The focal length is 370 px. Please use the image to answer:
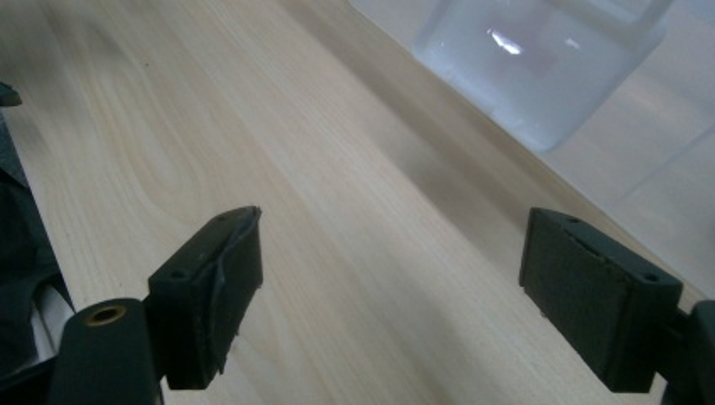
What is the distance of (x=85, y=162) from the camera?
19.7cm

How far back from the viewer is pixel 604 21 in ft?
0.335

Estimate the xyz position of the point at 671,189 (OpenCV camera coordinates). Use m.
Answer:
(0.147, -0.006, 0.169)

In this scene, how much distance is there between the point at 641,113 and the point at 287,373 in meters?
0.213

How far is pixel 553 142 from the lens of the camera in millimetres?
117

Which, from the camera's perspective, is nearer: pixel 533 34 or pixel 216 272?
pixel 216 272

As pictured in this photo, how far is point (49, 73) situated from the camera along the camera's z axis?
226mm

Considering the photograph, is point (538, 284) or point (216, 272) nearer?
point (216, 272)

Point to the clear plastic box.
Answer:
(540, 58)

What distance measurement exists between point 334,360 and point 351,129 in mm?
113

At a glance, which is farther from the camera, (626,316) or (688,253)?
(688,253)

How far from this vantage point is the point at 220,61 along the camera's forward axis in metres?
0.222

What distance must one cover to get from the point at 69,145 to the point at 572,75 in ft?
0.801

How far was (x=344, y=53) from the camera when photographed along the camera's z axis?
8.59 inches

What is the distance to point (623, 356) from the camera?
2.70 inches

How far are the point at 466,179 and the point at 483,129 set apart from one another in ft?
0.105

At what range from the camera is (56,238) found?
179 mm

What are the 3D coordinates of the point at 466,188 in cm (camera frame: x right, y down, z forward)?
(5.3, -0.7, 17.5)
